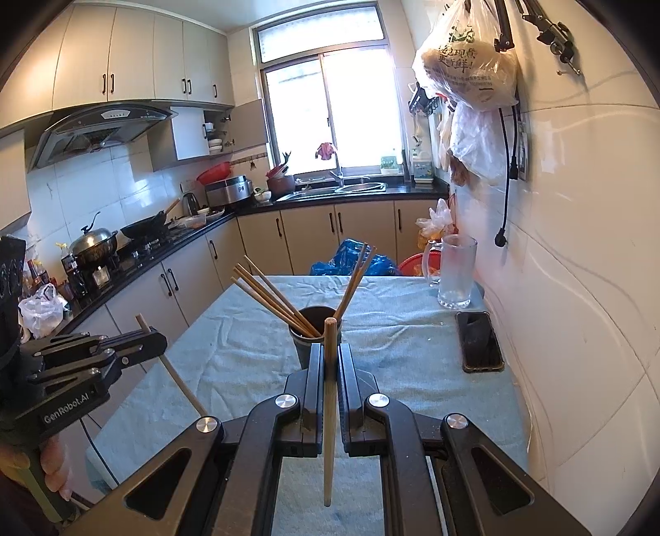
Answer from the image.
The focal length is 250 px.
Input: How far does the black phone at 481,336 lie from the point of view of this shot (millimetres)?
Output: 407 mm
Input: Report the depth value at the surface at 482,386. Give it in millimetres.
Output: 326 mm
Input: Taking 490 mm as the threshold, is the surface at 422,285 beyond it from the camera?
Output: Yep
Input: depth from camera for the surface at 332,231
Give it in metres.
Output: 1.583 m
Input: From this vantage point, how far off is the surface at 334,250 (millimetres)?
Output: 1644 mm
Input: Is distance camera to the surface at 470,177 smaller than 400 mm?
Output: Nope
